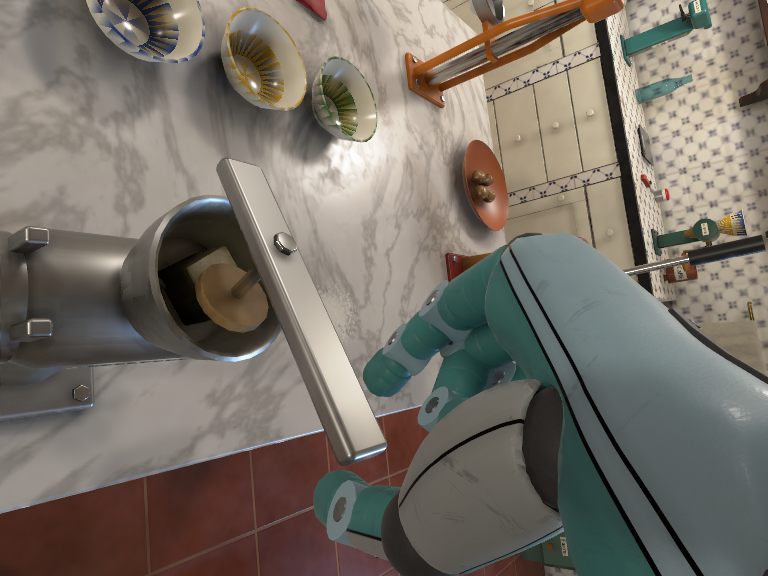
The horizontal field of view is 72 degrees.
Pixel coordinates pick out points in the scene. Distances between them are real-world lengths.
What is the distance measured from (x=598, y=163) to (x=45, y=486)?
2.404m

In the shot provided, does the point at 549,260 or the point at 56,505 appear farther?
the point at 56,505

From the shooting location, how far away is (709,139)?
262.6cm

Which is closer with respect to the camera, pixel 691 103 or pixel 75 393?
pixel 75 393

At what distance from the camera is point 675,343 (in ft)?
0.295

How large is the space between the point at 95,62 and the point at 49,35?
0.042 meters

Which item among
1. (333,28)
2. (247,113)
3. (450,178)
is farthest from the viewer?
(450,178)

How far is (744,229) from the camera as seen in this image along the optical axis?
2141 millimetres

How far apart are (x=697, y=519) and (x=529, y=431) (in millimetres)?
32

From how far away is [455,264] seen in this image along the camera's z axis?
1.008 m

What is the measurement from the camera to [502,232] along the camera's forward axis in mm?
1238

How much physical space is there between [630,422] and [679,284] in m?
2.983

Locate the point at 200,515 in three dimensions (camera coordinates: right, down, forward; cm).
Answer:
(-49.3, 61.2, 143.1)

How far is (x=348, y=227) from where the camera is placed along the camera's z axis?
79.0 centimetres

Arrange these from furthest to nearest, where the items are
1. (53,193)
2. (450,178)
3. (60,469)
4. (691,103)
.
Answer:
(691,103) > (450,178) > (53,193) > (60,469)

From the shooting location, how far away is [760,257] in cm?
248.4

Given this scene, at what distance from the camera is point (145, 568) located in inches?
51.00

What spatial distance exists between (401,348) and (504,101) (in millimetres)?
2706

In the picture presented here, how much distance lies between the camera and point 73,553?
1.178 meters

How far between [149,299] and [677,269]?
9.004 feet

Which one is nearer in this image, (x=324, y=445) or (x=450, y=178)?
(x=450, y=178)

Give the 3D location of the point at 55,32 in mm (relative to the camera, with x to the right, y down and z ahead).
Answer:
(-305, -237, 494)

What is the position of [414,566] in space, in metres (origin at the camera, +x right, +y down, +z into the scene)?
(0.007, 0.061, 0.117)
